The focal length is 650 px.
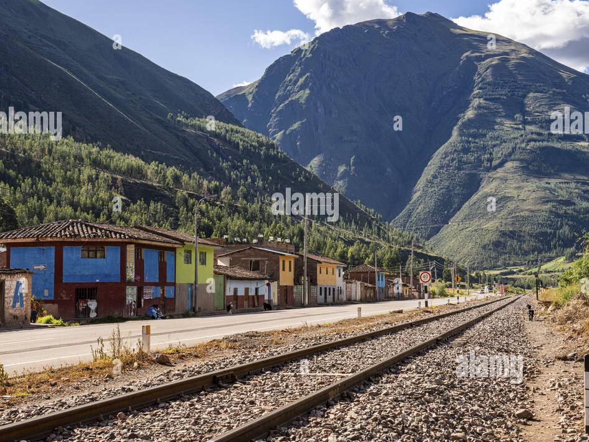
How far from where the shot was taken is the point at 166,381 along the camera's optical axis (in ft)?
42.7

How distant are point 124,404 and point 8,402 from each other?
8.02 feet

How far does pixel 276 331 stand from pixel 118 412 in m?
18.5

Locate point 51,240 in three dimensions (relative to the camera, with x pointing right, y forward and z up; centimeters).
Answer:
(-1762, 4753, -139)

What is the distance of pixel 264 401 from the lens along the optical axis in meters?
10.7

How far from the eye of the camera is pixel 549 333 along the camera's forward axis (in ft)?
93.2

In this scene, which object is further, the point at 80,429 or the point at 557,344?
the point at 557,344

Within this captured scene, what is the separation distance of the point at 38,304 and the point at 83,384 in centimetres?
3521

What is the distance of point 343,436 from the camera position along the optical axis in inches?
313

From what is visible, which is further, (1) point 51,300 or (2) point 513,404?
(1) point 51,300

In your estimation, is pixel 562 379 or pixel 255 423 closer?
pixel 255 423

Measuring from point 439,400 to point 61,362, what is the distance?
10.9 m

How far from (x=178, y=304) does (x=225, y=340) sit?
35747mm

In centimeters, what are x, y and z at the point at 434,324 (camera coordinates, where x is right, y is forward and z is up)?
(737, 3406, -544)

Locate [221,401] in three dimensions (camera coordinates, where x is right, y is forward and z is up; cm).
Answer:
(-122, 1078, -300)

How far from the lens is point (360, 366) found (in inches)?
612

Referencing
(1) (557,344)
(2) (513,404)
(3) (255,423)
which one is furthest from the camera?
(1) (557,344)

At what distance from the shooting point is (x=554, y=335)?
87.7ft

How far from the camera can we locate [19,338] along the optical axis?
27677mm

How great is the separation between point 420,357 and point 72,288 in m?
35.9

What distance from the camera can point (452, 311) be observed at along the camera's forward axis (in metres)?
51.0

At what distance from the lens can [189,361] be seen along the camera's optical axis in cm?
1783

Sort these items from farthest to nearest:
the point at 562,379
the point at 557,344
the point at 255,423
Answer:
1. the point at 557,344
2. the point at 562,379
3. the point at 255,423
